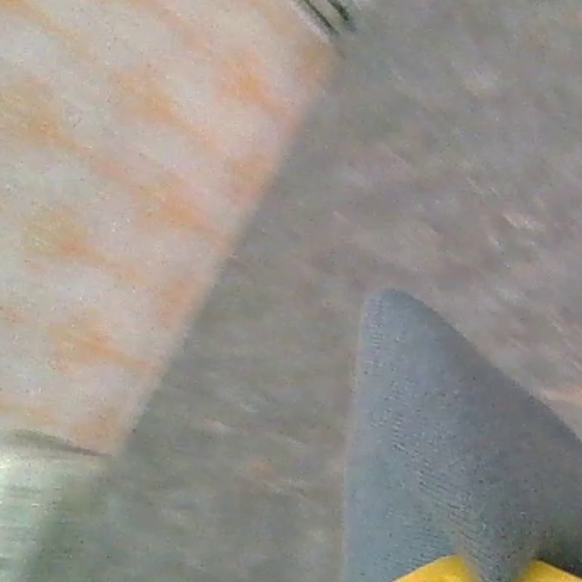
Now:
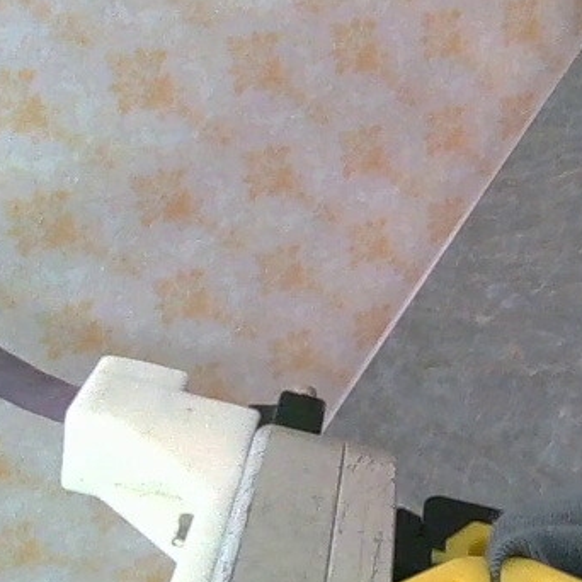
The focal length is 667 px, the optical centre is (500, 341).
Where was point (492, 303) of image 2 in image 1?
[230, 406]
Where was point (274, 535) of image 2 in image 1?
moved
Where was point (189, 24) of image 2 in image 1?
out of view
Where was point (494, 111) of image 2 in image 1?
[217, 175]
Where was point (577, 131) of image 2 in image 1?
[307, 201]
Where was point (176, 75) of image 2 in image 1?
out of view
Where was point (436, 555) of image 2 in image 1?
moved
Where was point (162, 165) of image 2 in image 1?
out of view
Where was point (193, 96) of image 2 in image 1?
out of view
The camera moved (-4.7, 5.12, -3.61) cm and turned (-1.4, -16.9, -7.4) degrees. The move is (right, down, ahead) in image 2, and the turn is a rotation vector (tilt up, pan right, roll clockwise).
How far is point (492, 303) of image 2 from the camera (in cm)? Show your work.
Match in image 1: (230, 406)
Lens distortion: small
Corrected for the turn = (230, 406) rotated by (1.4, 16.9, 7.4) degrees = (435, 365)
Disparity in y = 365 - 303 = 62 px
Pixels from centre = 365 - 341 = 24 px
Depth = (focal length * move down - pixels from centre * move ahead) / disparity = (667 * 5.12 - 24 * (-3.61)) / 62 = (3415.04 - (-86.64)) / 62 = 3501.68 / 62 = 56.5 cm
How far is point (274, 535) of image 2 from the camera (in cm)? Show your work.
Match in image 1: it moved, so can't triangulate
Estimated depth: about 10.2 cm
